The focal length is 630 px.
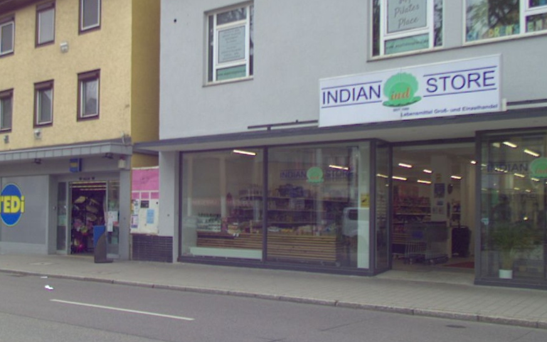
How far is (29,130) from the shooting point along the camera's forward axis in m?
20.4

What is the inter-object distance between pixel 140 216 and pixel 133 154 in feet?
5.86

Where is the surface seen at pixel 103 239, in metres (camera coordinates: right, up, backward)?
(-4.78, -1.87, -17.09)

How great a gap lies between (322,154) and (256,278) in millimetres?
4636

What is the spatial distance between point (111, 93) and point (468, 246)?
12100 millimetres

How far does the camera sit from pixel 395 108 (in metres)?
12.9

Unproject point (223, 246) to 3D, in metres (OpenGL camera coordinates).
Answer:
(-1.37, -2.00, -16.98)

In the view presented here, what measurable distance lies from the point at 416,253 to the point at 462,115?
5962mm

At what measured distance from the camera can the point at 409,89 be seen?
1281 centimetres

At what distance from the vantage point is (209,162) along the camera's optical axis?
59.9 feet

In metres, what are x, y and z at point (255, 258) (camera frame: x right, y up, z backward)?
(-0.47, -2.14, -15.89)

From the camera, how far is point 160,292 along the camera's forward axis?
479 inches

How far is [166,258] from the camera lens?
55.5ft

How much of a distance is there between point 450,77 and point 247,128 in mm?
5120

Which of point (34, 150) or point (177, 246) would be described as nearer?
point (177, 246)

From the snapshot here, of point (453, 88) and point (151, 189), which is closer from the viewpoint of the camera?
point (453, 88)

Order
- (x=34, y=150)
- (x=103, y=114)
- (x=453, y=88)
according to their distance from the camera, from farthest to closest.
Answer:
1. (x=34, y=150)
2. (x=103, y=114)
3. (x=453, y=88)

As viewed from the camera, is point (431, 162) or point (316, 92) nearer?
point (316, 92)

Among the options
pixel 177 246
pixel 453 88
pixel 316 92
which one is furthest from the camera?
pixel 177 246

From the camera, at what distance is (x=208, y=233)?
57.0 feet

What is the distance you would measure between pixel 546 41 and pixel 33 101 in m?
15.2

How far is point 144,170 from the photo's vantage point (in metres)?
17.5

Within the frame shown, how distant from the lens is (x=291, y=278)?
45.0ft
